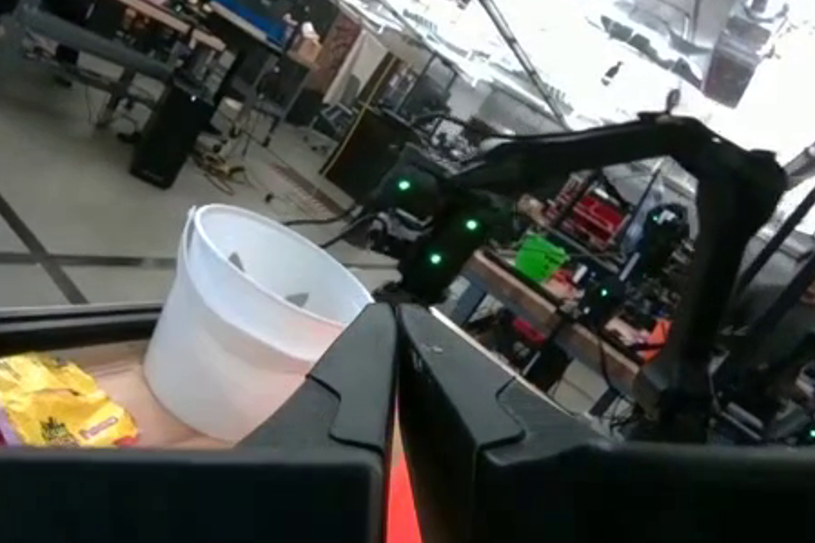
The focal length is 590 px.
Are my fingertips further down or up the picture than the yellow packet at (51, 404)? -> up
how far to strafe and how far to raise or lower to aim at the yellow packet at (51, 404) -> left: 17.1 cm / down: 14.2 cm
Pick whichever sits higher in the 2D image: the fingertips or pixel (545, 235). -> pixel (545, 235)
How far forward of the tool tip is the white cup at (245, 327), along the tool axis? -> approx. 21.6 cm
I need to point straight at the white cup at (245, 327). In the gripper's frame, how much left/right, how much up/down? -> left: 7.1 cm / down: 11.9 cm
